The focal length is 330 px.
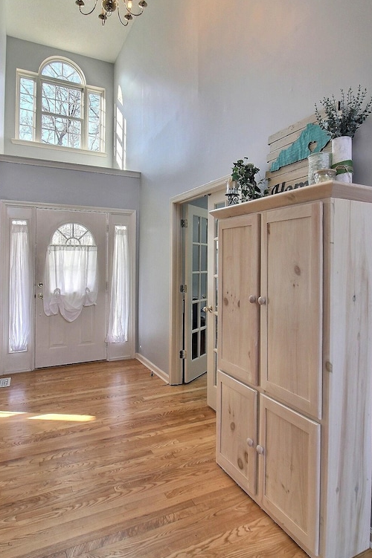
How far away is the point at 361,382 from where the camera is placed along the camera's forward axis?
162 centimetres

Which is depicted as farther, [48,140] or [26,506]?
[48,140]

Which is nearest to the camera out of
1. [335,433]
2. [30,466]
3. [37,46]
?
[335,433]

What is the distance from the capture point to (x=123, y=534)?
1756 mm

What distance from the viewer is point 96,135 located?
20.2ft

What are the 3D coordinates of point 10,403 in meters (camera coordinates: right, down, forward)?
(-1.77, 1.24, 3.30)

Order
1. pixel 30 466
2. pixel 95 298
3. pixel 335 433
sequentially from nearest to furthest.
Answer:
1. pixel 335 433
2. pixel 30 466
3. pixel 95 298

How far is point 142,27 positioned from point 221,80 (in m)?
2.74

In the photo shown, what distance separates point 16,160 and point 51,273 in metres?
1.54

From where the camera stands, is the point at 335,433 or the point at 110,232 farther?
the point at 110,232

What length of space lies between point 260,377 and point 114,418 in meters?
1.67

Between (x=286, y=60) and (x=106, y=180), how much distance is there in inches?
121

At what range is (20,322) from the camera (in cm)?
415

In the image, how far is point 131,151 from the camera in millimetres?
5183

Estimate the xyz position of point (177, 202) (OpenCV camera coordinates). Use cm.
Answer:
(-11, -89, 371)

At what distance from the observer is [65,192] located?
14.3 ft

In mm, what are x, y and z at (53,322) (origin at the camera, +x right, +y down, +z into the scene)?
(-1801, 568, 4371)

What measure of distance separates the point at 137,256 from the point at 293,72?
3287 mm

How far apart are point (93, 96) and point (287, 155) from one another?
5.40 m

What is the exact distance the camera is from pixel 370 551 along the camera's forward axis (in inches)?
67.5

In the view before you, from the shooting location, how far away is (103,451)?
97.9 inches

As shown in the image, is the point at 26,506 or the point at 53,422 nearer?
the point at 26,506

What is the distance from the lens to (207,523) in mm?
1853
